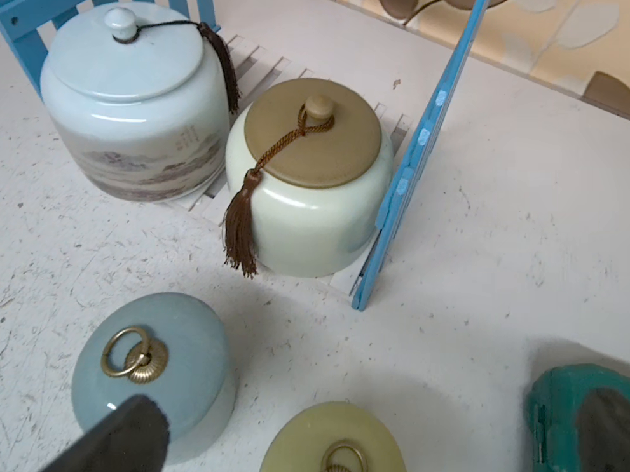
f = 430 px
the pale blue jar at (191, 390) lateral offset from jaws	10 cm left
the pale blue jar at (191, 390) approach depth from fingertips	10 cm
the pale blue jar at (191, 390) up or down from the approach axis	down
